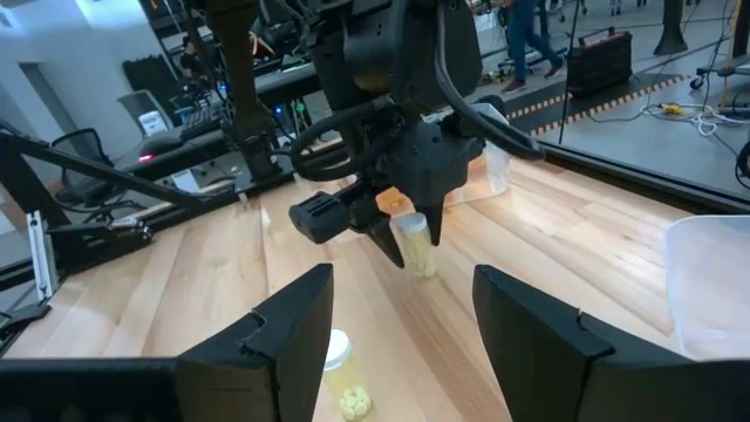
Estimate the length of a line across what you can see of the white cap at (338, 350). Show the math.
True size ≈ 2.2 cm
Edge pixels: (335, 368), (342, 332)
Apparent size = √((342 − 335)² + (368 − 332)²) = 37 px
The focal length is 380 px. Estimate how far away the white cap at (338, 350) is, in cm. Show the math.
Depth = focal length × true size / apparent size = 380 × 2.2 / 37 = 22.6 cm
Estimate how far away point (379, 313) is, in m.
0.34
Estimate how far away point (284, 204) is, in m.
0.64
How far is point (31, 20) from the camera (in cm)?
384.6
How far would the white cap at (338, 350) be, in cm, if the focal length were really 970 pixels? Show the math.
Depth = focal length × true size / apparent size = 970 × 2.2 / 37 = 57.7 cm
